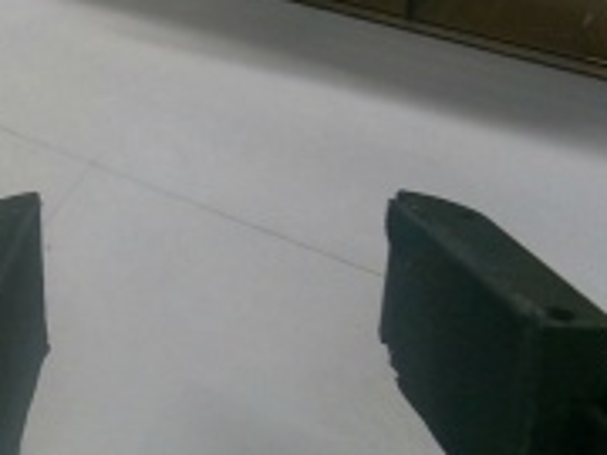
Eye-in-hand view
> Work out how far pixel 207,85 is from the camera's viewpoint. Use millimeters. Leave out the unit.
209
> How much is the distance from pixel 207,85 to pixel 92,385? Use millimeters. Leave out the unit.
94
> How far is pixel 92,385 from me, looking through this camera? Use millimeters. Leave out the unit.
157
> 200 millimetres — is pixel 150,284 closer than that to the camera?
yes
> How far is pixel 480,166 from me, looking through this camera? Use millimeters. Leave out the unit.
188
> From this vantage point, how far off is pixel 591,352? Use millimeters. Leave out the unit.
77
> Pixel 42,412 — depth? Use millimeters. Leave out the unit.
153
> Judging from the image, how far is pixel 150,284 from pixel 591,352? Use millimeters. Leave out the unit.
113
